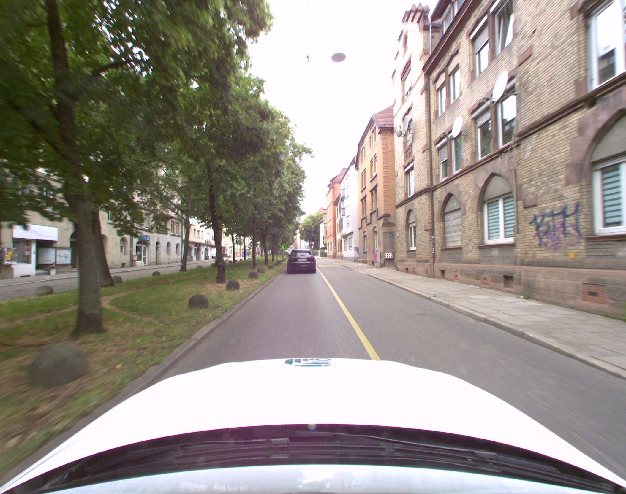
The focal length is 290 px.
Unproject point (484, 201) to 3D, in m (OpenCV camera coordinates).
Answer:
(6.55, -1.71, 11.28)

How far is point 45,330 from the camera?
5.05 meters

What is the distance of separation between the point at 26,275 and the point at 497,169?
27445 millimetres

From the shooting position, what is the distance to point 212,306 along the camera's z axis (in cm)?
707

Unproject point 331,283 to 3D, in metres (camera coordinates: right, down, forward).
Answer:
(0.83, 1.68, 13.24)

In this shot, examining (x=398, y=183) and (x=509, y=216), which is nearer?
(x=509, y=216)

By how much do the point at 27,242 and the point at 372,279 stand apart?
2339 cm

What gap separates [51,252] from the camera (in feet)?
67.9

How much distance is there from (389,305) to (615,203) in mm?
6283

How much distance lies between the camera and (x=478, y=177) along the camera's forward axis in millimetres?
11290

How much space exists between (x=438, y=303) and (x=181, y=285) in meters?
9.18

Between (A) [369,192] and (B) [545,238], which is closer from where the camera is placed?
(B) [545,238]

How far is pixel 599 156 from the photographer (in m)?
6.62

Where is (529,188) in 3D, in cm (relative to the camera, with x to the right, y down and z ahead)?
(619, -166, 845)

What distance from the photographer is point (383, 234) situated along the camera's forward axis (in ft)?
79.8

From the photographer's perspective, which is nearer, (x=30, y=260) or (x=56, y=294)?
(x=56, y=294)

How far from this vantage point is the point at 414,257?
56.7 feet

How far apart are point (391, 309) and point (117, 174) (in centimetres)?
752

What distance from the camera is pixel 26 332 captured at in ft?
16.1

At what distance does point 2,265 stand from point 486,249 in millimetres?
26167

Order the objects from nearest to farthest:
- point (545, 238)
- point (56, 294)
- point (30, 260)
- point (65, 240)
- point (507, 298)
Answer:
point (545, 238) → point (507, 298) → point (56, 294) → point (30, 260) → point (65, 240)

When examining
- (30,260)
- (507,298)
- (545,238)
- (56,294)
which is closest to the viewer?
(545,238)

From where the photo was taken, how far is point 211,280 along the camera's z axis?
43.8ft
